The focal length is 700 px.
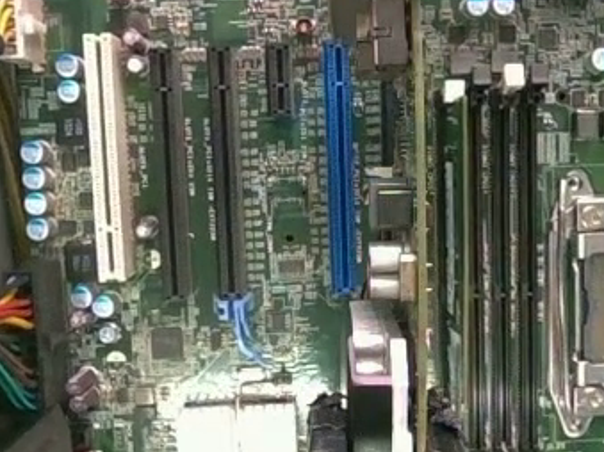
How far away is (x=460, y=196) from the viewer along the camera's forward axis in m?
0.255

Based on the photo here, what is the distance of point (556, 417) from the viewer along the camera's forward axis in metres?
0.266

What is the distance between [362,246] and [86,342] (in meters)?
0.108

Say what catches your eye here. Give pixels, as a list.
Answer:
- gpu (385, 365)

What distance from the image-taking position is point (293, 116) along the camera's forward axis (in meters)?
0.255

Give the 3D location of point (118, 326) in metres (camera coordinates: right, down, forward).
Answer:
(-0.068, 0.037, 0.265)

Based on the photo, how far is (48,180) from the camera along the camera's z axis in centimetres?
25.5

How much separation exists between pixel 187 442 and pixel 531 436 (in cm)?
13.1

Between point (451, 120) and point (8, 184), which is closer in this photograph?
point (451, 120)

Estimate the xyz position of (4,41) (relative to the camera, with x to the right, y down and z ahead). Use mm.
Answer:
(-91, -57, 219)

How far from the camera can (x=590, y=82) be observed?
0.251 m

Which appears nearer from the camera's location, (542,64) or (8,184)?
(542,64)

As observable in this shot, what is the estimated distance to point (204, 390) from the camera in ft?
0.879

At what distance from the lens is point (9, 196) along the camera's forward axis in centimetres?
25.9

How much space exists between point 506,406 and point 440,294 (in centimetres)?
5.1

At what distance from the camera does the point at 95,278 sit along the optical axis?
0.260 m

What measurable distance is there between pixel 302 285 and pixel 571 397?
4.39 inches

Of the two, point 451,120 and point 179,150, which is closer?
point 451,120
